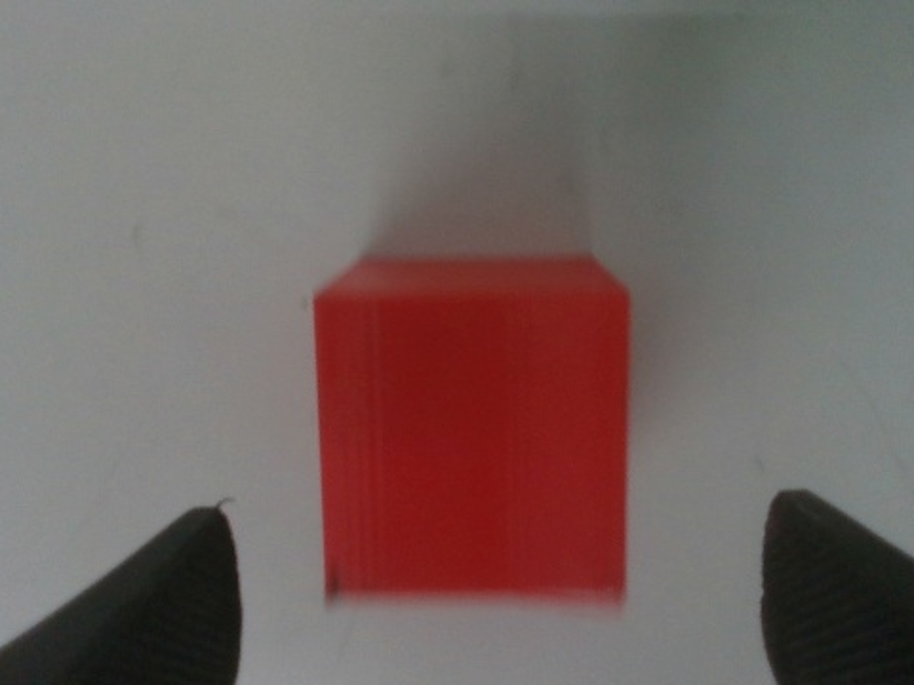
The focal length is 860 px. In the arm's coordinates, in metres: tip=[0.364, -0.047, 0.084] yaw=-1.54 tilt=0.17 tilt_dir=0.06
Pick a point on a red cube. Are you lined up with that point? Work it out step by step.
Red cube: at (475, 345)
Where the gripper would land: (503, 484)
Error right in the picture ≈ -0.004 m
Error up in the picture ≈ 0.024 m
Picture right, in the arm's axes = (cos(yaw), sin(yaw)) = (cos(-1.54), sin(-1.54)) = (0.031, -1.000)
Picture up, in the arm's axes = (-sin(yaw), cos(yaw)) = (1.000, 0.031)
Move = error right × picture right + error up × picture up = -0.004 × (0.031, -1.000) + 0.024 × (1.000, 0.031) = (0.024, 0.005) m
Target = tip + move = (0.364, -0.047) + (0.024, 0.005) = (0.388, -0.042) m
Distance to move = √(0.024² + 0.005²) = 0.025 m
Lined up (within 0.02 m)? 0.025 ≥ 0.02, so no
